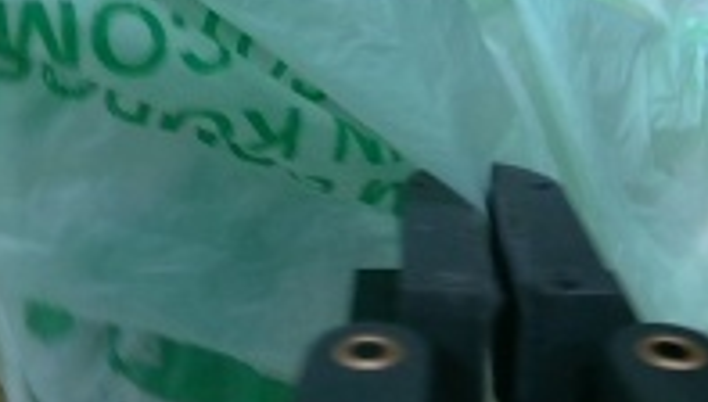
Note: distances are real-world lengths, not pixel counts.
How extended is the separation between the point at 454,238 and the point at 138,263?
0.177 ft

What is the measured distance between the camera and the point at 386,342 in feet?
0.233

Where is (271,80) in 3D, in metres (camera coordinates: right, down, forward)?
(-0.010, -0.016, 0.102)

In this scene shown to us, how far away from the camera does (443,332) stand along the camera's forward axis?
0.256ft

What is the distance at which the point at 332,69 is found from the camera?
10.0 centimetres

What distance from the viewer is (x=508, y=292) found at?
8.3 centimetres

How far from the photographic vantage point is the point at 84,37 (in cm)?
9.5

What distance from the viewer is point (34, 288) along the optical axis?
0.116m

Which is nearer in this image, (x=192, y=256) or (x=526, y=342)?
(x=526, y=342)

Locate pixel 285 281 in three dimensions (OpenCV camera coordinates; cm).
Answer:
(-1.1, 1.3, 13.0)

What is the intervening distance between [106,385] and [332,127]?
0.079m

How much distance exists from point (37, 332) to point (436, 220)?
8.3 cm

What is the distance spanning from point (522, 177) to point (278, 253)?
4.1 cm

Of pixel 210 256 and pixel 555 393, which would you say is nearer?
pixel 555 393

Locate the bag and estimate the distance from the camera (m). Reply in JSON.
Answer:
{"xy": [95, 16], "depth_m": 0.094}

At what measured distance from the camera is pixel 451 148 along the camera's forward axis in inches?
4.40

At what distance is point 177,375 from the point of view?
0.154 m
